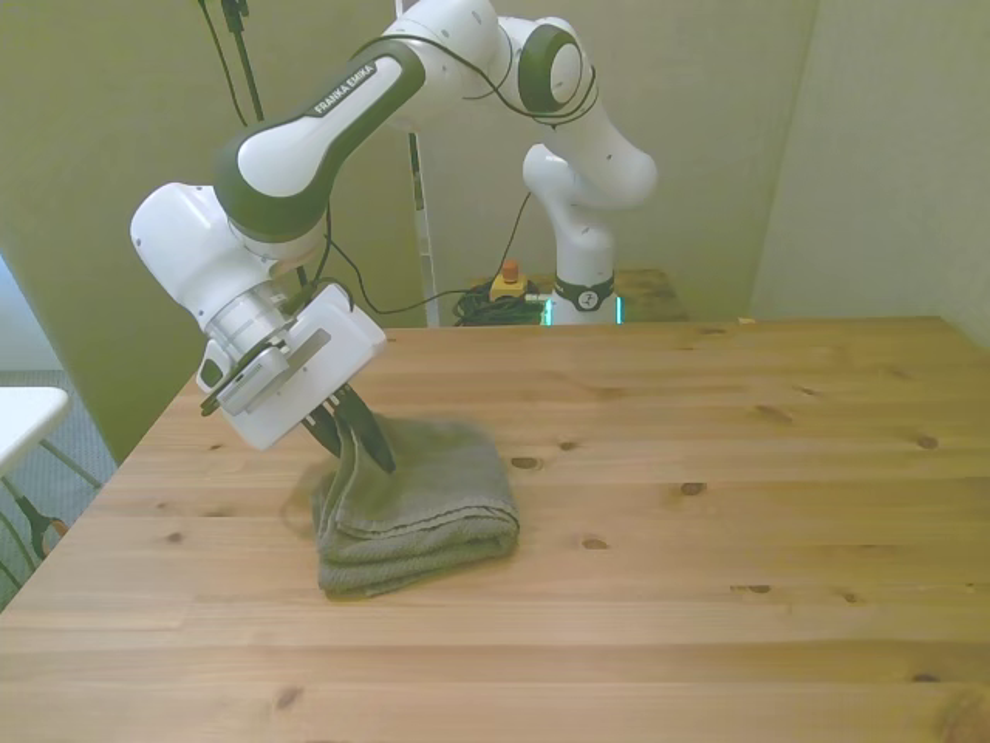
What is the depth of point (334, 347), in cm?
58.3
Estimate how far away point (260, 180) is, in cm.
51.4
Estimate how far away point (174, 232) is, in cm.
56.6
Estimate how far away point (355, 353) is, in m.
0.58
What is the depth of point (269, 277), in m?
0.61
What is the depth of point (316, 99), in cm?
55.8
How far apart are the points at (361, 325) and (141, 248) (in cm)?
21.7
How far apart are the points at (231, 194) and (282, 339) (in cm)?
14.3
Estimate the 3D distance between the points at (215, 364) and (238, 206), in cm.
16.7
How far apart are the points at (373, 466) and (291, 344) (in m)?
0.15
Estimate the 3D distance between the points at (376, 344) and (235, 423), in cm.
18.8
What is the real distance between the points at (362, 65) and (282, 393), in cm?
33.0
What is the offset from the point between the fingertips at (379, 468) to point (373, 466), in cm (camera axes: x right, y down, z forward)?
-0.8, 0.0, 0.7
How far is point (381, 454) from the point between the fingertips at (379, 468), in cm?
2.2
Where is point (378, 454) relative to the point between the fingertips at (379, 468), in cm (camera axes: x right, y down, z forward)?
0.2, -1.7, -1.8
